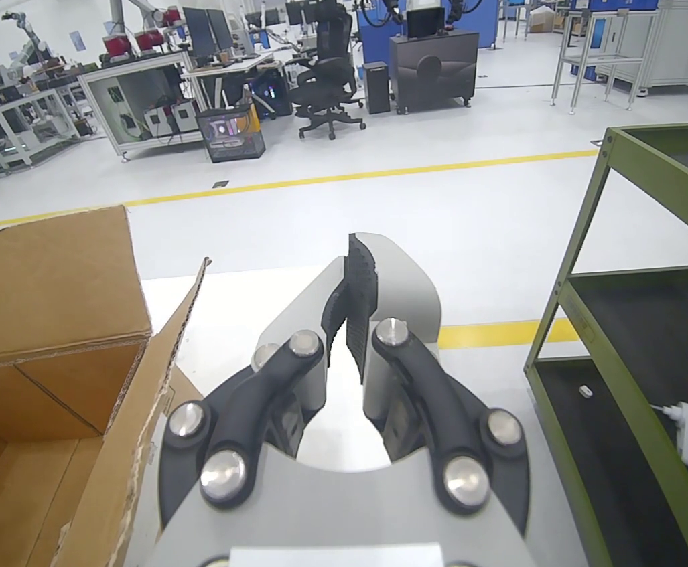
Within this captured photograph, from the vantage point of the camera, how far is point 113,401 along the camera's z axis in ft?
1.161

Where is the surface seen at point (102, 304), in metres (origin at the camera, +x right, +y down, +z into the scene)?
(-0.222, 0.020, 0.295)

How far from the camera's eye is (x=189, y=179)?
2.569m

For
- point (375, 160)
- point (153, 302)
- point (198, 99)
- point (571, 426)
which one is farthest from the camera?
point (198, 99)

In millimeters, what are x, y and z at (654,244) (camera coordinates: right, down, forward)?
(1400, -170, 1328)

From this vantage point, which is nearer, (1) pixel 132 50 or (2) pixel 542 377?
(2) pixel 542 377

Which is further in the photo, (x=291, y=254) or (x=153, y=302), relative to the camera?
(x=291, y=254)

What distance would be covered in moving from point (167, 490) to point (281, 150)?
3.036 metres

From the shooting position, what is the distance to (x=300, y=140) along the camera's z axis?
2901 millimetres

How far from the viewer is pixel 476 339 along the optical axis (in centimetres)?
116.2

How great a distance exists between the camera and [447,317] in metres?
1.251

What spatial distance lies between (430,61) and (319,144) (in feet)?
3.951

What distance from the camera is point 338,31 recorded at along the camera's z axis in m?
2.437

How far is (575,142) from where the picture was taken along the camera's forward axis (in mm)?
2110

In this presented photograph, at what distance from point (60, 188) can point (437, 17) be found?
3.733 m

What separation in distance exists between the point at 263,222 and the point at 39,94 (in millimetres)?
4186

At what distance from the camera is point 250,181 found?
239.5 cm

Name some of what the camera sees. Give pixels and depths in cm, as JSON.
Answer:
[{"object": "green cart", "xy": [674, 347], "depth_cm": 55.5}]
